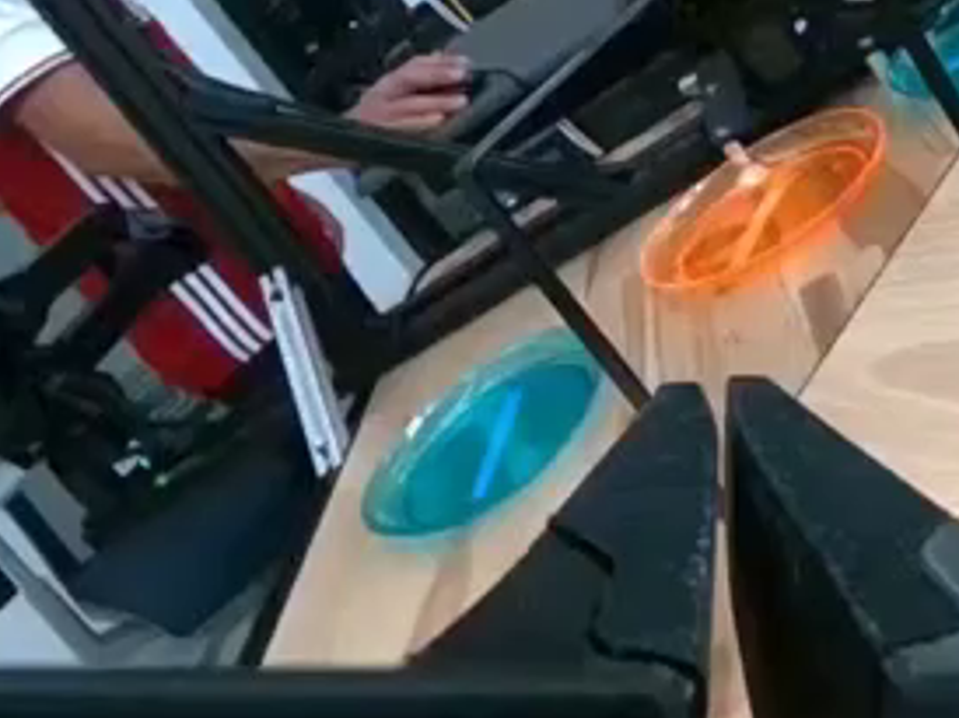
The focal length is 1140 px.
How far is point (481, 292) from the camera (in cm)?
82.5
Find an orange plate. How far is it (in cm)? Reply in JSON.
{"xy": [750, 211], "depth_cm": 67.7}
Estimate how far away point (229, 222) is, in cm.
80.3
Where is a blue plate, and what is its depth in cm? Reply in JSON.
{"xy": [488, 439], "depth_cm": 62.3}
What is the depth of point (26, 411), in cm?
82.8
